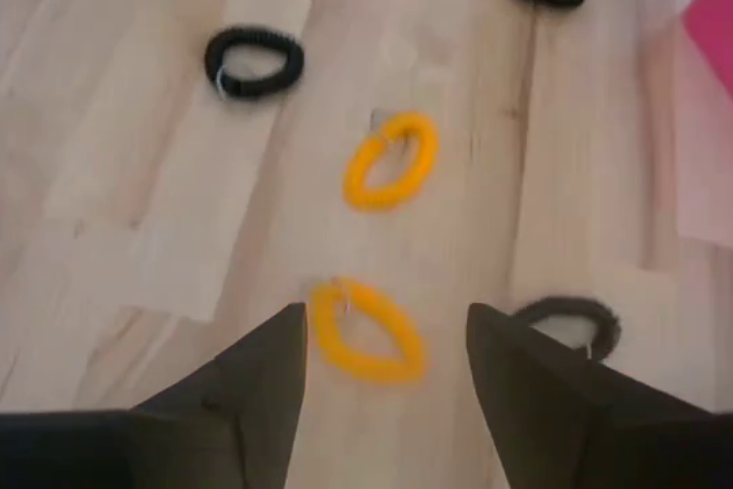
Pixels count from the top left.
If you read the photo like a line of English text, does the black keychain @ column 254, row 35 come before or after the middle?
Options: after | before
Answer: before
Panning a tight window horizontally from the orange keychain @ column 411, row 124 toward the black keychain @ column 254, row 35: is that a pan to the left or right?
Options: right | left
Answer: left
